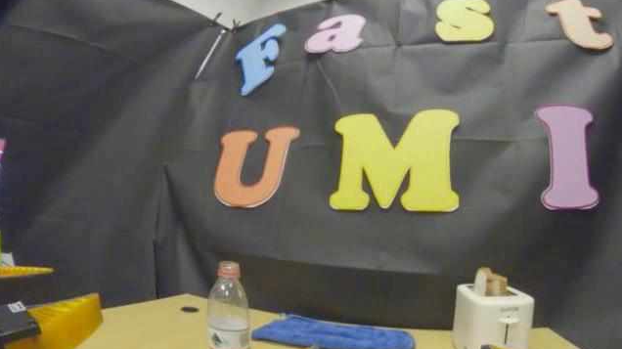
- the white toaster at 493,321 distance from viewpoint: 16.2 inches
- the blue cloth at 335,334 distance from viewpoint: 24.3 inches
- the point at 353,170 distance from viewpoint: 35.1 inches
